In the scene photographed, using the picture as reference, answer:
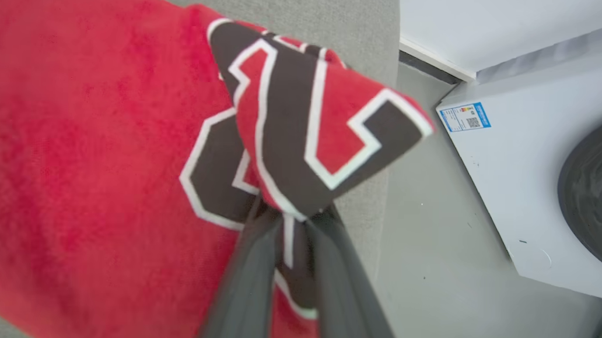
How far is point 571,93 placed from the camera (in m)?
0.61

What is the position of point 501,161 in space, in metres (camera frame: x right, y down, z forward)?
(0.602, -0.024, 0.865)

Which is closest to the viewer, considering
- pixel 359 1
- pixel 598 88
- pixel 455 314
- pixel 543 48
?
pixel 359 1

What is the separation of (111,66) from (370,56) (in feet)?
0.64

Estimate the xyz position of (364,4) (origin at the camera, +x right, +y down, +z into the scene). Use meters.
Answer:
(0.056, -0.146, 0.247)

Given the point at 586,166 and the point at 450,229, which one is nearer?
the point at 586,166

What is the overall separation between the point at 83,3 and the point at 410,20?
65.9 cm

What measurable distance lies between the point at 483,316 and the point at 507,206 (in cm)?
35.8

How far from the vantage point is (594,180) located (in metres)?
0.68

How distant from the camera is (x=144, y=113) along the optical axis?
135 millimetres

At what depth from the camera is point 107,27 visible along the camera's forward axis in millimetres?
125

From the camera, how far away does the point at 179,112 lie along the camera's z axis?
0.444 ft

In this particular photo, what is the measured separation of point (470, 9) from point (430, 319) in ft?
2.58

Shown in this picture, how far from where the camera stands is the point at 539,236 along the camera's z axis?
921mm

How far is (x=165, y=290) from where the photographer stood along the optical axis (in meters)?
0.12

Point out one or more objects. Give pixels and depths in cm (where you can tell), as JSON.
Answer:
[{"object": "dark lettering", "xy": [293, 114]}, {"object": "washer", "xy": [531, 184], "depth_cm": 82.6}, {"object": "garment", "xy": [65, 155]}]

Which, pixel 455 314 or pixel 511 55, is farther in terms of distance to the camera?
pixel 455 314

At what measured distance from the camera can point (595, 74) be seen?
559 mm
